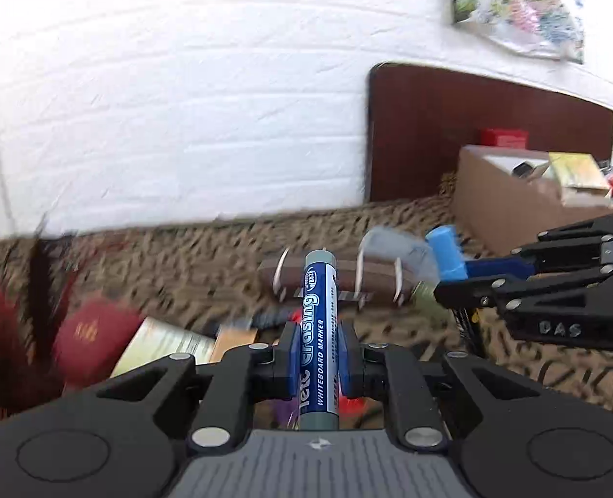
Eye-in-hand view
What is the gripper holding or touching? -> A whiteboard marker.
how much behind the blue whiteboard marker at (319, 320) is the surface at (114, 59)
[centimeters] Tell me briefly. -> Depth difference is 30.7 cm.
Out of the surface at (488, 42) and the cardboard box at (517, 211), which one is the farther away? Tell me briefly. -> The surface at (488, 42), it's more distant.
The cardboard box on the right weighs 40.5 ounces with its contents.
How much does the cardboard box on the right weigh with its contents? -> 40.5 ounces
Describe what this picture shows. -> A gripper holds an upright blue and grey whiteboard marker in front of a cluttered patterned surface, with a black robotic claw at the right, a cardboard box and a white brick wall behind.
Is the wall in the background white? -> Yes, it is.
